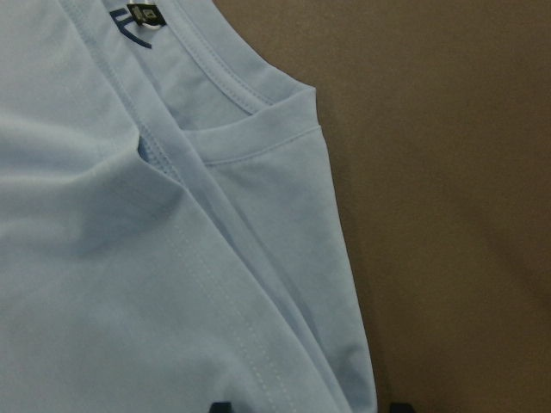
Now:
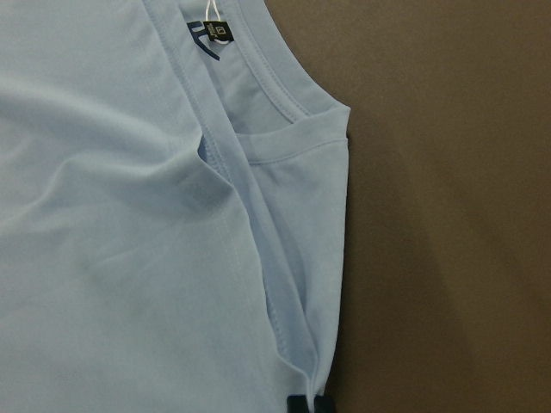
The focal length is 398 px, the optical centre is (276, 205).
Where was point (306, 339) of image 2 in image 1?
out of view
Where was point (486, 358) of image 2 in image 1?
out of view
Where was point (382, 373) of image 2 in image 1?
out of view
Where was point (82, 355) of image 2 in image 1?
out of view
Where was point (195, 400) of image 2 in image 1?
out of view
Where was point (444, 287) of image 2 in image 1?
out of view
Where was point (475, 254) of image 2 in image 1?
out of view
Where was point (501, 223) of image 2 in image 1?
out of view
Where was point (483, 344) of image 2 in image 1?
out of view
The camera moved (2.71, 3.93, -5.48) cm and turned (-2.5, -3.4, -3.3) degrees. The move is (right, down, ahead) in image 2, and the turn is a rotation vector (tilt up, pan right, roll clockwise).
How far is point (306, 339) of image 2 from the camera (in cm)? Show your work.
Match in image 1: out of view, so can't triangulate
Depth ≈ 18.5 cm
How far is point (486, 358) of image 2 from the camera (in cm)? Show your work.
Match in image 1: out of view, so can't triangulate
Depth ≈ 18.3 cm
